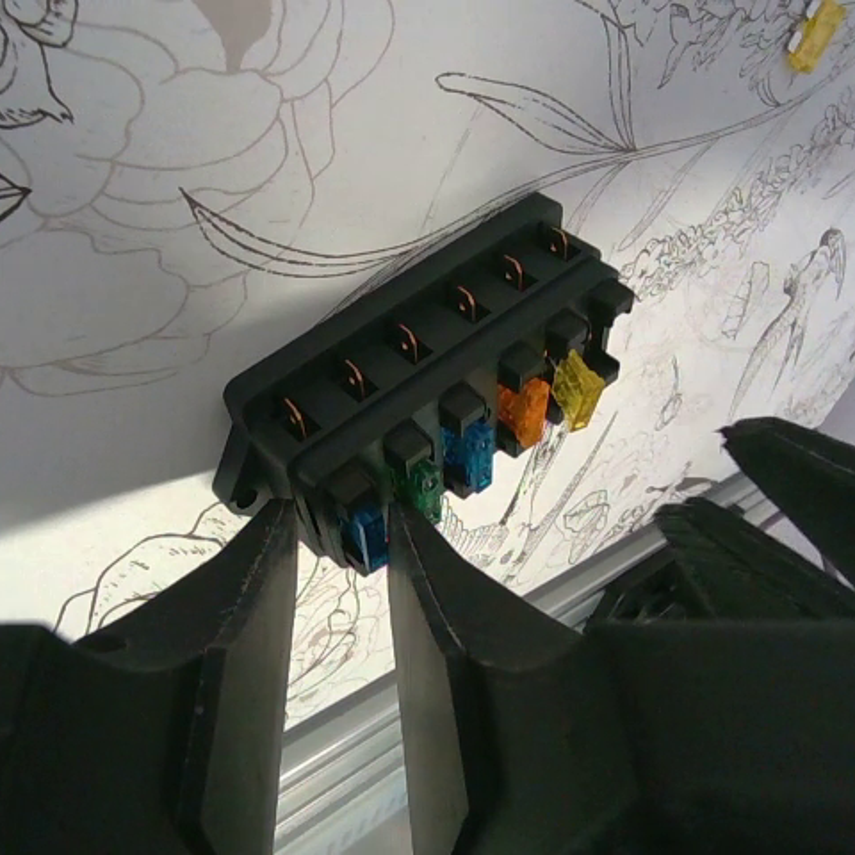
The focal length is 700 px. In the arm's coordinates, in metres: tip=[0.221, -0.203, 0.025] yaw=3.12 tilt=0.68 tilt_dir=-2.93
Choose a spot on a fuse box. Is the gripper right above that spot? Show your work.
Fuse box: at (447, 369)
Going straight down, the gripper lands at: (319, 514)
Offset right in the image ≈ 0.033 m
Offset up in the image ≈ 0.025 m
Image right, in the arm's axes = (cos(yaw), sin(yaw)) = (cos(3.12), sin(3.12)) = (-1.000, 0.022)
Image up, in the arm's axes = (-sin(yaw), cos(yaw)) = (-0.022, -1.000)
Move = offset right × image right + offset up × image up = 0.033 × (-1.000, 0.022) + 0.025 × (-0.022, -1.000) = (-0.034, -0.024) m
Target = tip + move = (0.221, -0.203) + (-0.034, -0.024) = (0.187, -0.227) m
Distance to move = √((-0.034)² + (-0.024)²) = 0.042 m
Lined up (within 0.02 m)? 0.042 ≥ 0.02, so no
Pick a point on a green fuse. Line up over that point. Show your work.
Green fuse: at (421, 488)
Going straight down, the gripper lands at: (319, 514)
Offset right in the image ≈ 0.018 m
Offset up in the image ≈ 0.007 m
Image right, in the arm's axes = (cos(yaw), sin(yaw)) = (cos(3.12), sin(3.12)) = (-1.000, 0.022)
Image up, in the arm's axes = (-sin(yaw), cos(yaw)) = (-0.022, -1.000)
Move = offset right × image right + offset up × image up = 0.018 × (-1.000, 0.022) + 0.007 × (-0.022, -1.000) = (-0.018, -0.007) m
Target = tip + move = (0.221, -0.203) + (-0.018, -0.007) = (0.203, -0.210) m
Distance to move = √((-0.018)² + (-0.007)²) = 0.019 m
Lined up before the move (within 0.02 m)? 0.019 < 0.02, so yes
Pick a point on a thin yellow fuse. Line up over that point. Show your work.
Thin yellow fuse: at (579, 387)
Going straight down, the gripper lands at: (319, 514)
Offset right in the image ≈ 0.073 m
Offset up in the image ≈ 0.006 m
Image right, in the arm's axes = (cos(yaw), sin(yaw)) = (cos(3.12), sin(3.12)) = (-1.000, 0.022)
Image up, in the arm's axes = (-sin(yaw), cos(yaw)) = (-0.022, -1.000)
Move = offset right × image right + offset up × image up = 0.073 × (-1.000, 0.022) + 0.006 × (-0.022, -1.000) = (-0.073, -0.004) m
Target = tip + move = (0.221, -0.203) + (-0.073, -0.004) = (0.148, -0.207) m
Distance to move = √((-0.073)² + (-0.004)²) = 0.073 m
Lined up before the move (within 0.02 m)? 0.073 ≥ 0.02, so no
